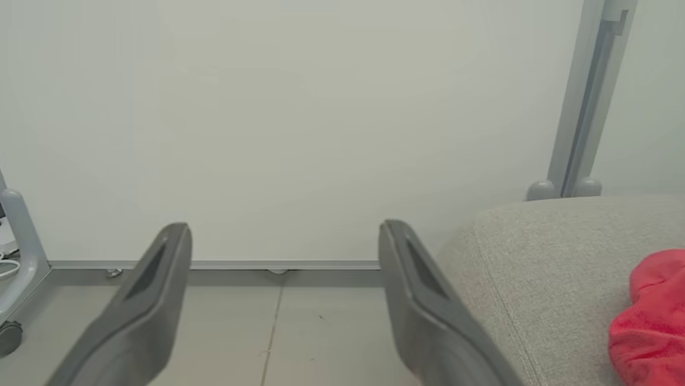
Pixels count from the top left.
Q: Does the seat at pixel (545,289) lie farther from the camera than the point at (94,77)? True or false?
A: false
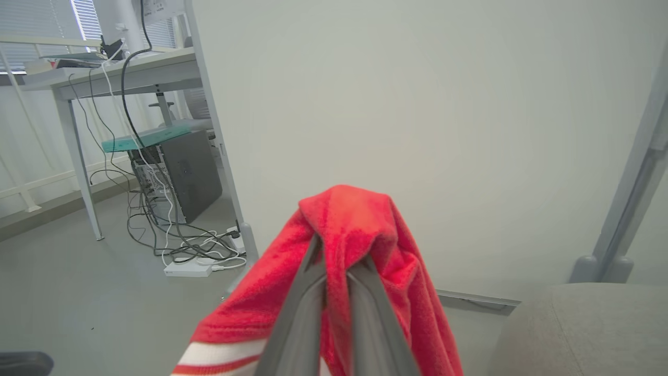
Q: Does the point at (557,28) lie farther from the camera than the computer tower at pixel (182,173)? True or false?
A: false
